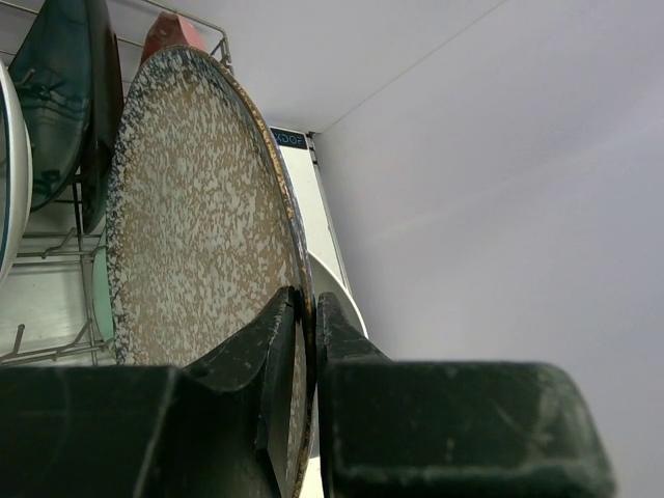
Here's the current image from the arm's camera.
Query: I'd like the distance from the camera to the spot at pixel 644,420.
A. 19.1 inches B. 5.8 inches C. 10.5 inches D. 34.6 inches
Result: A
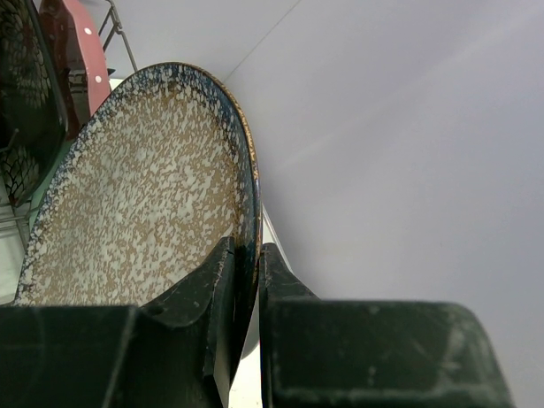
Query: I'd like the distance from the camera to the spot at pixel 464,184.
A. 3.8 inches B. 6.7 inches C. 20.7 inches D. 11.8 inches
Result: C
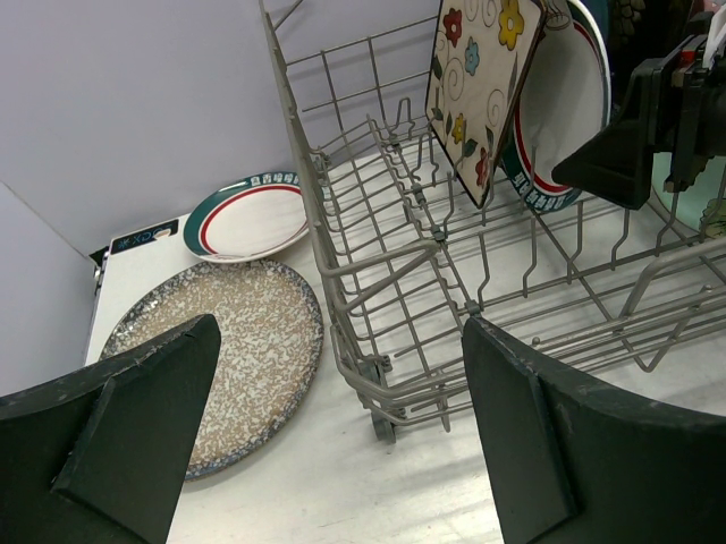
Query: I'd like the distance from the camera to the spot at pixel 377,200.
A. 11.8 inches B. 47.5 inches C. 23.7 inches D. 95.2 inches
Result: C
